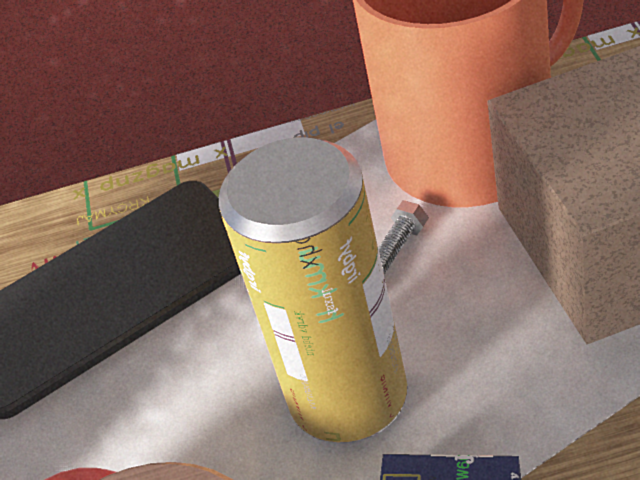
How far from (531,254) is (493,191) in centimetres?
4.4

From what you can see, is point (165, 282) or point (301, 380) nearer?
point (301, 380)

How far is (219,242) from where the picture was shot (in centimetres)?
58.9

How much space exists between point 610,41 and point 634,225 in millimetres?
214

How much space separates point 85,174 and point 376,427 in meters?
1.353

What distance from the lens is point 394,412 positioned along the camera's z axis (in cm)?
49.9

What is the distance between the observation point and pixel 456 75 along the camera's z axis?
525 millimetres

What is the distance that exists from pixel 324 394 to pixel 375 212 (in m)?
0.145

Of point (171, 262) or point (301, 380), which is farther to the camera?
point (171, 262)

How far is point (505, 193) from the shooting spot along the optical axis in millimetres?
557

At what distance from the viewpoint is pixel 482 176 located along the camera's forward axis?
0.570m

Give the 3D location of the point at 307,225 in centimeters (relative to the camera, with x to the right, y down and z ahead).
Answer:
(-0.4, -0.5, 40.8)

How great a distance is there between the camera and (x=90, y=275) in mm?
589

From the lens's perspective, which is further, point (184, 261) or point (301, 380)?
point (184, 261)

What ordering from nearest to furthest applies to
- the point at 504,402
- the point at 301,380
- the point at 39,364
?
the point at 301,380 < the point at 504,402 < the point at 39,364

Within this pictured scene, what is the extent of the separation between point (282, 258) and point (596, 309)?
0.514ft

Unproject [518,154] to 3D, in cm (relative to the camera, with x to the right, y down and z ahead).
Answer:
(8.6, -3.7, 51.2)

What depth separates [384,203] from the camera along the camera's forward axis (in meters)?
0.598

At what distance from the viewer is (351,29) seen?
1.910m

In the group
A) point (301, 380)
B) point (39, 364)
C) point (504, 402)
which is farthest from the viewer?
point (39, 364)

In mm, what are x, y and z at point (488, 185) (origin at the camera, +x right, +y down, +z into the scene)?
(82, -27, 575)

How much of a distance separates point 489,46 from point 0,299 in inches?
10.64

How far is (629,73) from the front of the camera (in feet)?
1.721
